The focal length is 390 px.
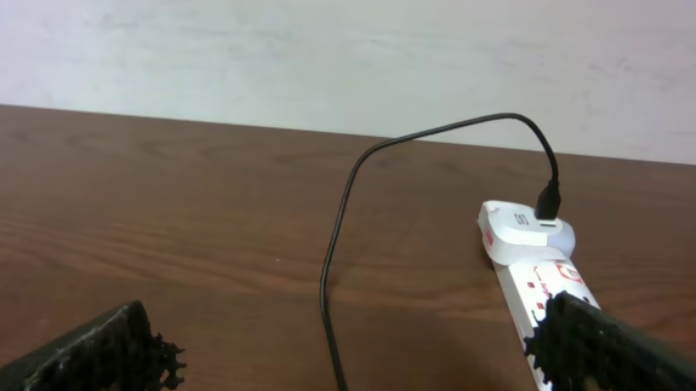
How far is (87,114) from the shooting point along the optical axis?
24.99 inches

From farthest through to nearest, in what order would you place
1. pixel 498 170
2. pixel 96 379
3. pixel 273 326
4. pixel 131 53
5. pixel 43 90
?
pixel 43 90 > pixel 131 53 > pixel 498 170 > pixel 273 326 > pixel 96 379

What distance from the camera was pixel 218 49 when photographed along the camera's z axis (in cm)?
57.1

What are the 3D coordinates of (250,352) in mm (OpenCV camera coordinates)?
(-69, 111, 277)

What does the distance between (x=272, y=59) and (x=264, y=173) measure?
18.9 cm

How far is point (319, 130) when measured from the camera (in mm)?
623

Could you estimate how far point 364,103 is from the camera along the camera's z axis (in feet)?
1.952

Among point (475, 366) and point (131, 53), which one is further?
point (131, 53)

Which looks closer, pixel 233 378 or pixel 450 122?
pixel 233 378

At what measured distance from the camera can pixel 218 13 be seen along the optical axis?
545mm

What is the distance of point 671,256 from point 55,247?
0.599m

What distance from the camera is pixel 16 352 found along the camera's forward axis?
0.868ft

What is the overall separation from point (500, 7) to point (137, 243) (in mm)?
515

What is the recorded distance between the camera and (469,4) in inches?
20.22

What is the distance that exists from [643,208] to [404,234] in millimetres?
307

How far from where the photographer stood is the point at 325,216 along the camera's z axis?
422mm

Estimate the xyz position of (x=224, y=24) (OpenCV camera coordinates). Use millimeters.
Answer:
(-175, -243, 552)
